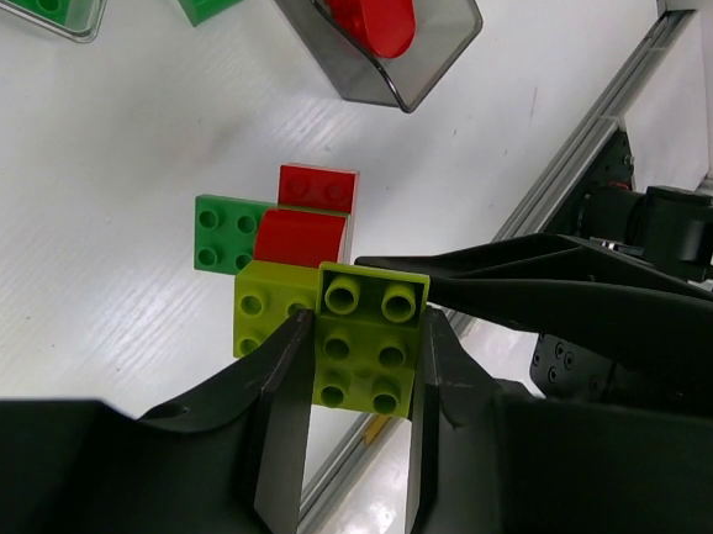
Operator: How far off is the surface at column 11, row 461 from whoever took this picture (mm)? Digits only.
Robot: 34
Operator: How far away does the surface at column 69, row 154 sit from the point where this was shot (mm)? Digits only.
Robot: 240
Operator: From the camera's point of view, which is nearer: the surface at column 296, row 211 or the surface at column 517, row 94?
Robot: surface at column 296, row 211
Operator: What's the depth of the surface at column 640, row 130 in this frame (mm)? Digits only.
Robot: 564
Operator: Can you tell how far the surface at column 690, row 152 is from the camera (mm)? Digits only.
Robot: 677
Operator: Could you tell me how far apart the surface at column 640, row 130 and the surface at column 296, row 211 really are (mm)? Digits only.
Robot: 545
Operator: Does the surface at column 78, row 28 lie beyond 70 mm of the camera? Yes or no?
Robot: Yes.
